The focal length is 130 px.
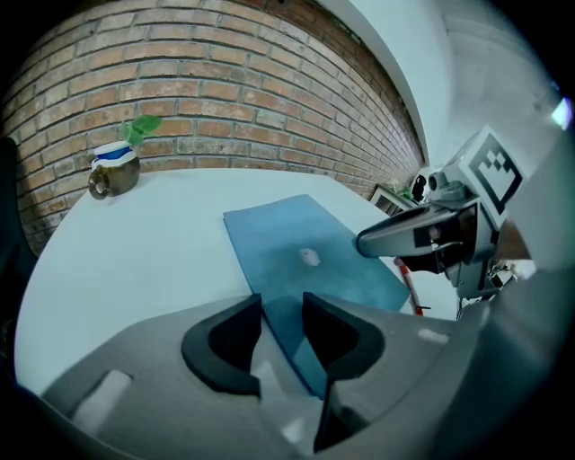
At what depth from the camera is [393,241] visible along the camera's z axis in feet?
0.375

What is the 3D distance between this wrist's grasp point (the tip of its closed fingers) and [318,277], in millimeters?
31

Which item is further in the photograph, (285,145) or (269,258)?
(285,145)

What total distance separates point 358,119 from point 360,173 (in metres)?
0.413

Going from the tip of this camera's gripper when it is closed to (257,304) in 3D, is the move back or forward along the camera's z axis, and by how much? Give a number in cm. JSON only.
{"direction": "back", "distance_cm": 2.3}

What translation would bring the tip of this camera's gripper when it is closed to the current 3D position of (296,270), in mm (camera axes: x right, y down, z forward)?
(3, -11, 17)

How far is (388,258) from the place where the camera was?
0.208 m

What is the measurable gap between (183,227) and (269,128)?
18.15 inches

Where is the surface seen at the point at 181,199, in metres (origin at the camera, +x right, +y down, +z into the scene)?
(-0.171, -0.047, 0.193)

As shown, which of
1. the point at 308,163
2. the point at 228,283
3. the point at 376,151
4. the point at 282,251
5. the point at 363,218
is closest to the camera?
the point at 228,283

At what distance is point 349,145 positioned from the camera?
0.664 m

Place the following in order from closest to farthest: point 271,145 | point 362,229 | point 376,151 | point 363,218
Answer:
1. point 362,229
2. point 363,218
3. point 271,145
4. point 376,151

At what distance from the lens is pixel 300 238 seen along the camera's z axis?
0.149 metres

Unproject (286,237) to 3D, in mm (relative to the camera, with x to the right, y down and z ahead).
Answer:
(2, 11, 147)

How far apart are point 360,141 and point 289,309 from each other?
945 mm

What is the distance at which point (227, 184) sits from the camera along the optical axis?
0.269 m

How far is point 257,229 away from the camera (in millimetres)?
147

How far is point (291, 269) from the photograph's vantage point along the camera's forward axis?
0.127 metres

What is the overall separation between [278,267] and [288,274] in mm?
12

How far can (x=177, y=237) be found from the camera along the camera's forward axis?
136 millimetres

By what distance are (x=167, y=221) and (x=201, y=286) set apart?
110mm

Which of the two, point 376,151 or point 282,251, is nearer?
point 282,251

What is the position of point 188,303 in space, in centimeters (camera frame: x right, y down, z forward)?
(-8.0, 6.4, 9.1)

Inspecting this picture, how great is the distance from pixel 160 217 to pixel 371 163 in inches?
47.66

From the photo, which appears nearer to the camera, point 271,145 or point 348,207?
point 348,207

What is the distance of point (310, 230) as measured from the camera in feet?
0.523

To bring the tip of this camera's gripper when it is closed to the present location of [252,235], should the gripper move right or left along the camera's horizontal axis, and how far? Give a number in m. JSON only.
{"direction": "left", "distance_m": 0.042}
